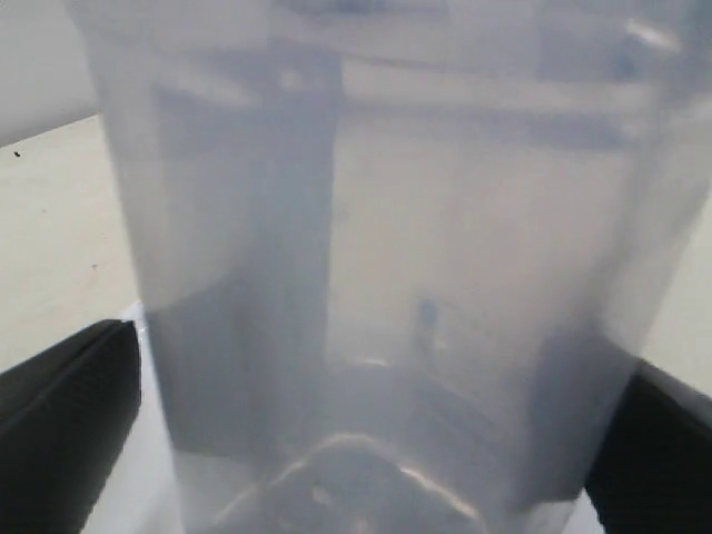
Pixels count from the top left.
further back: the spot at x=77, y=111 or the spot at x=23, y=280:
the spot at x=77, y=111
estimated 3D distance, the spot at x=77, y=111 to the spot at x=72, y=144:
7 cm
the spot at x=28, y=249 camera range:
27 cm
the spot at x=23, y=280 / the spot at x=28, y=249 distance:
3 cm
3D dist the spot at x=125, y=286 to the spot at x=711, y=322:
26 cm
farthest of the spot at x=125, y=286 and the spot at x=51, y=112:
the spot at x=51, y=112
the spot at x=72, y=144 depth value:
40 cm
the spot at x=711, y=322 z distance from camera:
24 cm
